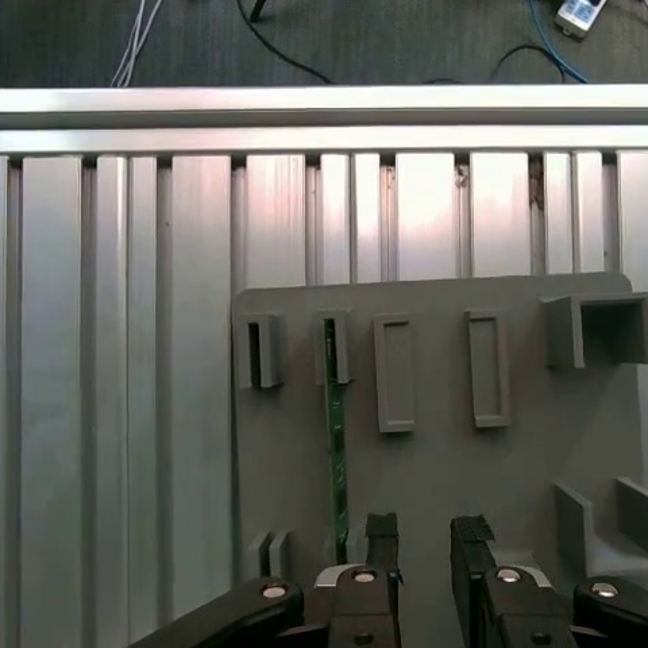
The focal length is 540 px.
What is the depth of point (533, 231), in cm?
29.0
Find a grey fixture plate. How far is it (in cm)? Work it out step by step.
Pixel: (461, 442)
Edges: (239, 471), (640, 454)
Size in the image = √((640 − 239)² + (471 − 454)²) = 401 px
True size ≈ 20.5 cm
Distance from the camera = focal length × true size ÷ size in the image = 540 × 20.5 ÷ 401 = 27.6 cm
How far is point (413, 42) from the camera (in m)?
1.128
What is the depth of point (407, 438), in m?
0.273
